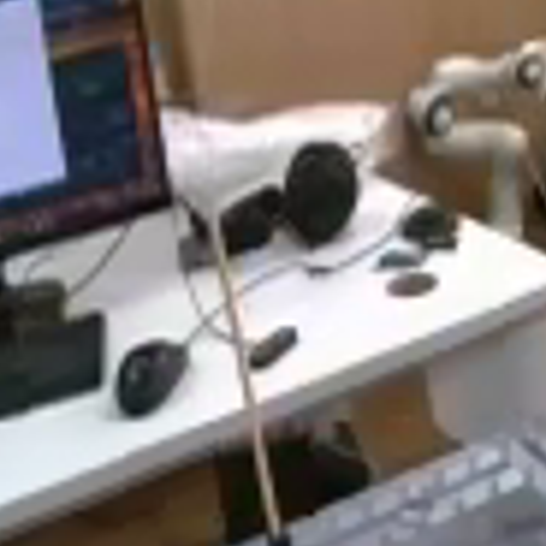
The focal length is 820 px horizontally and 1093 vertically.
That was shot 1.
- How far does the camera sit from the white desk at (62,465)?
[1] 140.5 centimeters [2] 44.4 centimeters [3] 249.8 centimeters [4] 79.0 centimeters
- [4] 79.0 centimeters
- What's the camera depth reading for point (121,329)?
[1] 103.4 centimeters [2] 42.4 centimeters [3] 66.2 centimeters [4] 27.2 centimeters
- [1] 103.4 centimeters
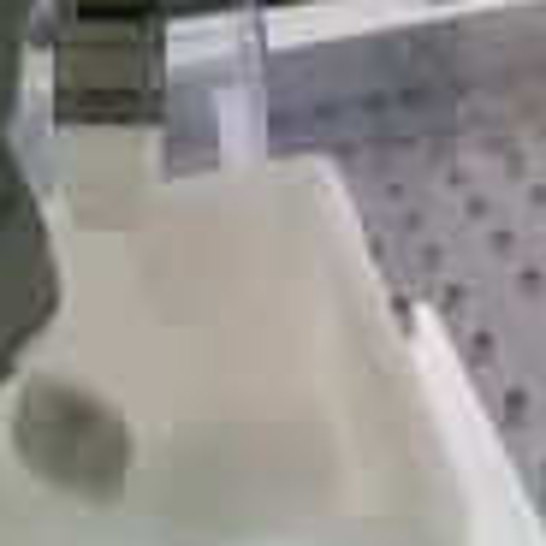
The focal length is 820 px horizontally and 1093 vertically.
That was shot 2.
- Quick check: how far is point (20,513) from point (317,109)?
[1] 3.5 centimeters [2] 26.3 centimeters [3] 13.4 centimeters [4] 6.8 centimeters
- [2] 26.3 centimeters
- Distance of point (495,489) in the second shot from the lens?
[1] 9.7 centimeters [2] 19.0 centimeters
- [2] 19.0 centimeters
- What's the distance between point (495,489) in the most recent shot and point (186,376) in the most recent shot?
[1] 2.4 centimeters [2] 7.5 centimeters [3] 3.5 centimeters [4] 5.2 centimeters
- [2] 7.5 centimeters
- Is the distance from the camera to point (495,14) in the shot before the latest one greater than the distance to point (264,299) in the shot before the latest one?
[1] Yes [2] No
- [1] Yes
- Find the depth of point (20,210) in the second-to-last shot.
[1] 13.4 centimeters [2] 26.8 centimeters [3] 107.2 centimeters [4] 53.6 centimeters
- [3] 107.2 centimeters
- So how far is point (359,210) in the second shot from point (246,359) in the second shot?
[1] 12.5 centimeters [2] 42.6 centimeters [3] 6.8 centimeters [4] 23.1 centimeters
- [1] 12.5 centimeters
